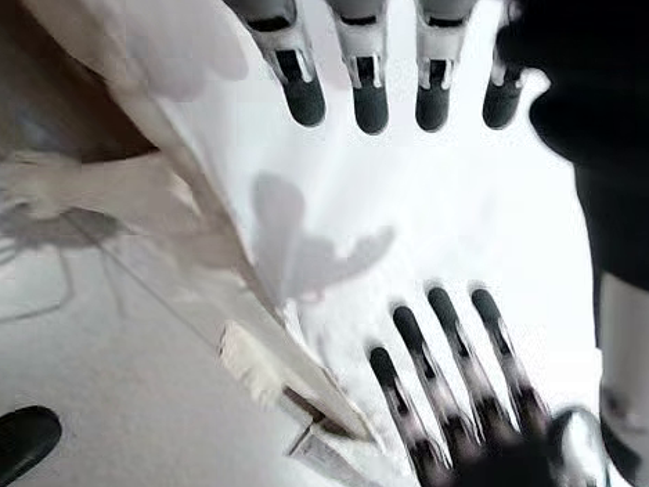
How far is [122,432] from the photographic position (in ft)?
2.122

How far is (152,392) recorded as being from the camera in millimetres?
664

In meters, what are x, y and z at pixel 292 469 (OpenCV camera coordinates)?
(-0.055, 0.410, 0.807)

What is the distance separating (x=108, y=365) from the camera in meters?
0.630

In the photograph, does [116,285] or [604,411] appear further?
[116,285]

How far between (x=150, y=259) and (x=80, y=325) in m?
0.115

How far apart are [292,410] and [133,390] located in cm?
27.1

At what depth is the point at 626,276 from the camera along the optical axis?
0.091m

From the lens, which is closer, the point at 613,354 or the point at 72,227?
the point at 613,354

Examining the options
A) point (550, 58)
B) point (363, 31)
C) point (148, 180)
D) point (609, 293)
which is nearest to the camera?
point (550, 58)

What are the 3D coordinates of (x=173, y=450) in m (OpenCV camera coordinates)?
(-0.222, 0.310, 0.690)

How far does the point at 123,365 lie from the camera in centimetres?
64.0

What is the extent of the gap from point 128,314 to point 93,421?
0.145m

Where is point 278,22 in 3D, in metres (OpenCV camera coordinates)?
(-0.013, -0.065, 0.129)

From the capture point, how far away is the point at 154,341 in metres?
0.657

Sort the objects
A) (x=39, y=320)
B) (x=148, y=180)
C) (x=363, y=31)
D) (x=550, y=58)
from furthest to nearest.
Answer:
(x=39, y=320), (x=148, y=180), (x=363, y=31), (x=550, y=58)

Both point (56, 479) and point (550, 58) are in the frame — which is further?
point (56, 479)

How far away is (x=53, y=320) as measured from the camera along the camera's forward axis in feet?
1.934

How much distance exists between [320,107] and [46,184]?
498 millimetres

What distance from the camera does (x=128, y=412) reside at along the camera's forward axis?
64.9cm

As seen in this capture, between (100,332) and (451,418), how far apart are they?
0.537 meters

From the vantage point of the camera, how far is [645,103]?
0.063m

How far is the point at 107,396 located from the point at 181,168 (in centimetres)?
42.1
